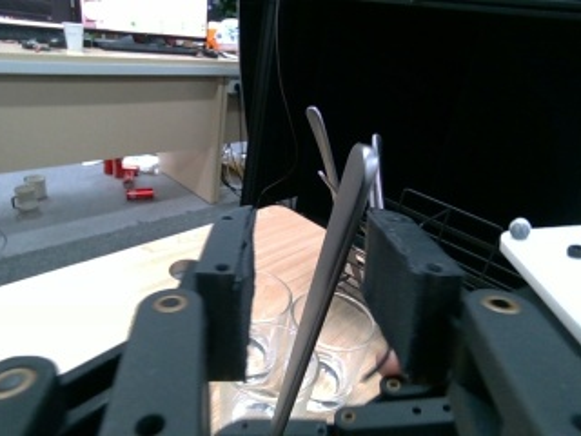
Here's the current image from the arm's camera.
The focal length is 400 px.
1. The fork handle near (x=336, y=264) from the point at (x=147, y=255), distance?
46.8 cm
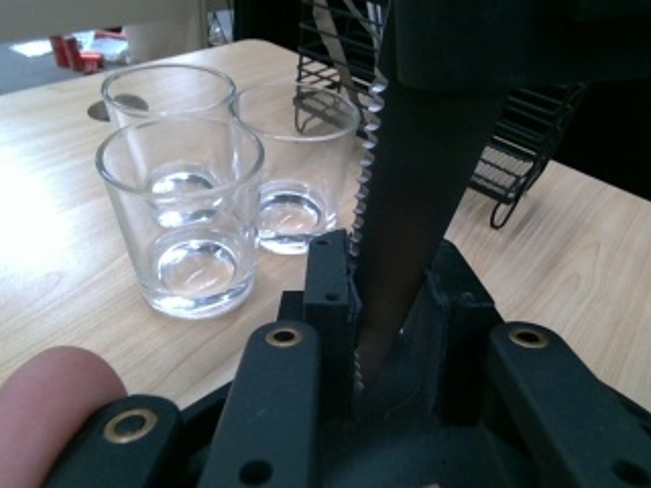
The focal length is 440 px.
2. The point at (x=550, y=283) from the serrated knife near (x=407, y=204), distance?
25.8 cm
